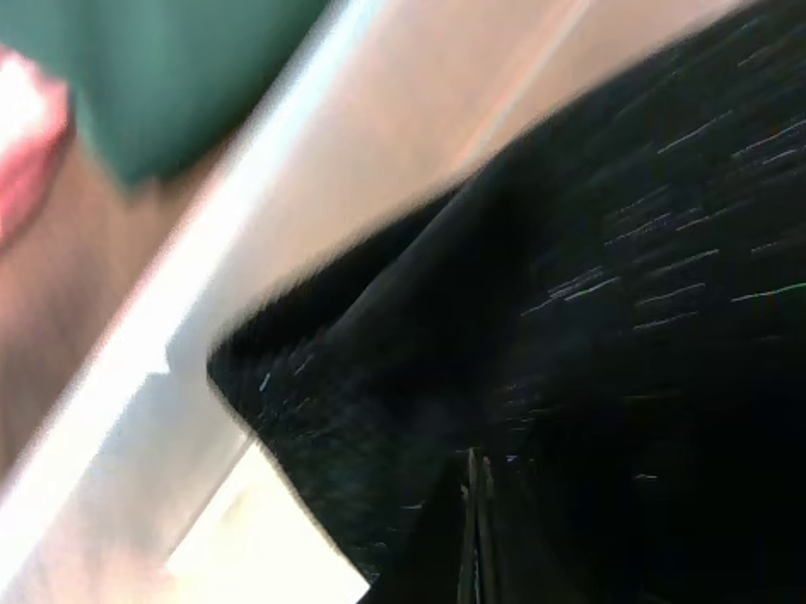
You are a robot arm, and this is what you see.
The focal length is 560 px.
[INFO] fingers to the green garment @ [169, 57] forward along the approach axis: 6.1 inches
[INFO] Image up/down needed from the tool axis for the green garment: up
[INFO] the green garment sideways distance from gripper: 4.6 inches left
